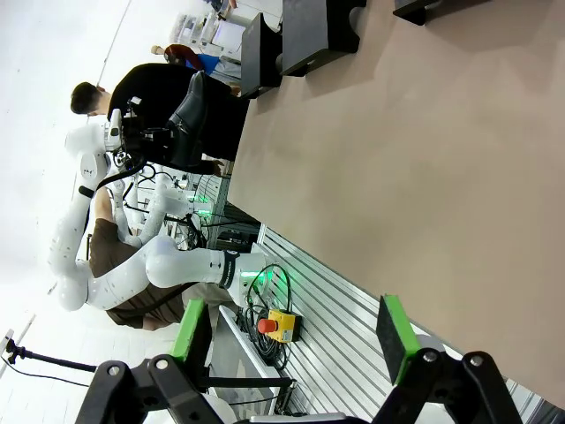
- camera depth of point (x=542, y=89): 21.2 cm
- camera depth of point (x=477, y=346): 24.5 cm
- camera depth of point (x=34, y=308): 340.0 cm
